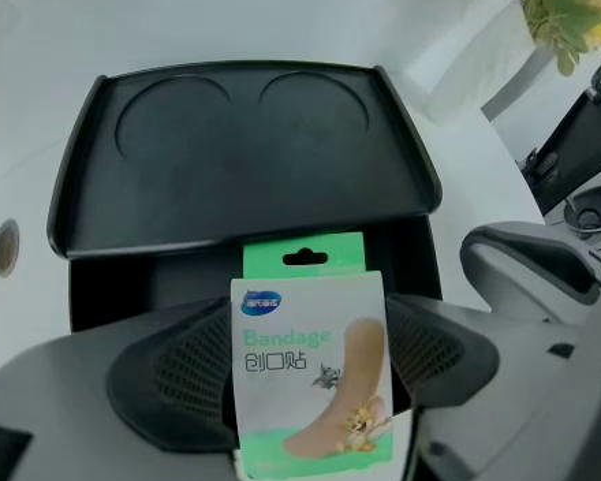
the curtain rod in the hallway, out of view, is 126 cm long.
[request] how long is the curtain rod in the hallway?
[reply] it's 126 cm long.
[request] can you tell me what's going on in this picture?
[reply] a gripper is holding a white and green bandage box over a black container with a tray-like top on a white surface, with part of a plant in the corner.
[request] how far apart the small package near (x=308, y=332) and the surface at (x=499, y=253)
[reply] 10.6cm.
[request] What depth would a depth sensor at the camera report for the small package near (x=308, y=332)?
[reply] 8.6cm.
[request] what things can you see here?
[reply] a bandage box, a black container, gripper fingers, a plant
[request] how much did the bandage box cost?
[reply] i can't tell its price from the photo.
